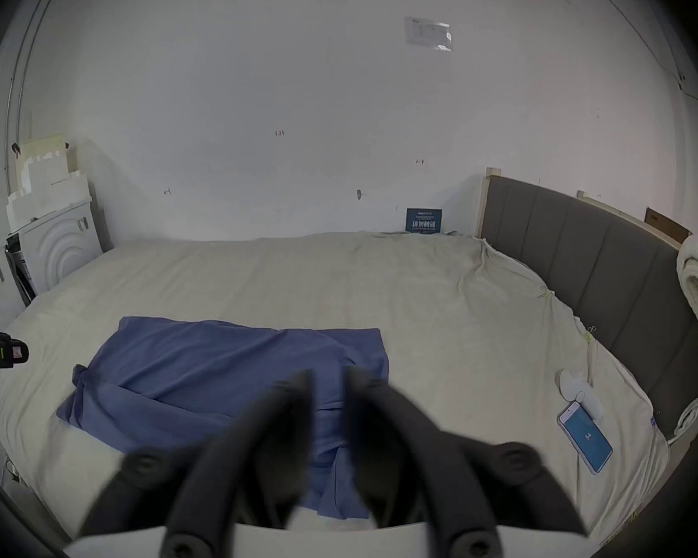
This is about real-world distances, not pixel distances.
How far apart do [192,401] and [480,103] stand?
1430mm

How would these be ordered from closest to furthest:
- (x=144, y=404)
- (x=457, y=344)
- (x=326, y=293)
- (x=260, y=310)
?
(x=144, y=404)
(x=457, y=344)
(x=260, y=310)
(x=326, y=293)

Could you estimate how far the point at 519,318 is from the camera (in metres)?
0.489

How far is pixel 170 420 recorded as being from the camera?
268 millimetres

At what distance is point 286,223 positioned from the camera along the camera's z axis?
105.7cm

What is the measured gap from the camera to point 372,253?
2.754 ft

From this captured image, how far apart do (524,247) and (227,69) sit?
1.404 metres

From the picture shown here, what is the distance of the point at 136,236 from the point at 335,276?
4.273ft

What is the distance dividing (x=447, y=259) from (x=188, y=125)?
1.273 m

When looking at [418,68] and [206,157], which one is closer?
[418,68]

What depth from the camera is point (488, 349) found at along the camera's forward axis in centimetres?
42.6

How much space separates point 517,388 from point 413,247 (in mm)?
634

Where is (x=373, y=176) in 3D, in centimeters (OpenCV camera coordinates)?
(11.1, -44.7, 97.5)

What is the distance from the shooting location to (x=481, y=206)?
100.8 centimetres

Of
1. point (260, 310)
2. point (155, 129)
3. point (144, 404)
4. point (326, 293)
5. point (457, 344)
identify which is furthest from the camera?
point (155, 129)

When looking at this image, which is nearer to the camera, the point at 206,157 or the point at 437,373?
the point at 437,373

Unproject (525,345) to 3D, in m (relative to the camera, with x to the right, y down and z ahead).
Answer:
(0.384, 0.148, 0.415)

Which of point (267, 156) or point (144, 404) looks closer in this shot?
point (144, 404)

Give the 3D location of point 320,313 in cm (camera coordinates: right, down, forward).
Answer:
(-6.6, 7.9, 54.3)

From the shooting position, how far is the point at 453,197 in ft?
3.369

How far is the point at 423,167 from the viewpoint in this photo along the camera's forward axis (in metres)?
0.960

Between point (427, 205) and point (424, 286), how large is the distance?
1.862 ft

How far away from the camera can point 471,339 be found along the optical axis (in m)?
0.455
